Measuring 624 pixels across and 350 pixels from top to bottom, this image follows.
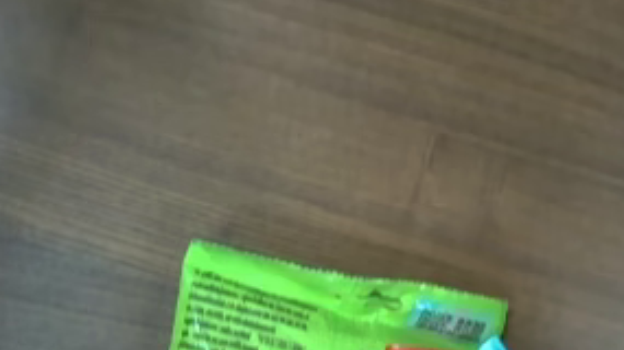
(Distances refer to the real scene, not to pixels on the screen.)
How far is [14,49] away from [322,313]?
169 millimetres

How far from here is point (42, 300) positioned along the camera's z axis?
29.4cm

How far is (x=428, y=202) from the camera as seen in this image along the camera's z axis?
1.064ft

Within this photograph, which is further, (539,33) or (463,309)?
(539,33)

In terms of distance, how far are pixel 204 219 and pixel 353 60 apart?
9.9cm

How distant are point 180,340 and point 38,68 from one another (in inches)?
5.09

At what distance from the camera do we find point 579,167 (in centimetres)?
33.8

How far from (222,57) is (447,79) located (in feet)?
0.341

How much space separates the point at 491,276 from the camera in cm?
32.2

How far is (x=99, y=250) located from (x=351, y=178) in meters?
0.112

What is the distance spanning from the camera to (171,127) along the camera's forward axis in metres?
0.315

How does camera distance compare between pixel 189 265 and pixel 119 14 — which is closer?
pixel 189 265

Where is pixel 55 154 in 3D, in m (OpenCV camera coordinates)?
(-0.105, -0.008, 0.306)

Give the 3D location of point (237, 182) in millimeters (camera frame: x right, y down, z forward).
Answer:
(-31, 4, 314)

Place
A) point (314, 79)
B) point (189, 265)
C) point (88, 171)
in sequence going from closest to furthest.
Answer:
point (189, 265)
point (88, 171)
point (314, 79)

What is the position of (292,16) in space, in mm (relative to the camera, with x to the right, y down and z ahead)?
(-8, -71, 332)

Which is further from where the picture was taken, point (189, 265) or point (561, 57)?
point (561, 57)

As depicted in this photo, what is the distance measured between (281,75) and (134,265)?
105mm

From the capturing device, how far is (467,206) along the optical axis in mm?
327

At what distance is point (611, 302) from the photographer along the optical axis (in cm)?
32.8

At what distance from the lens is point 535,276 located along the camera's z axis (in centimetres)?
32.5

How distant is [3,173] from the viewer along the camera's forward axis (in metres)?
0.301

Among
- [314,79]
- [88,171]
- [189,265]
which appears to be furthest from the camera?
[314,79]
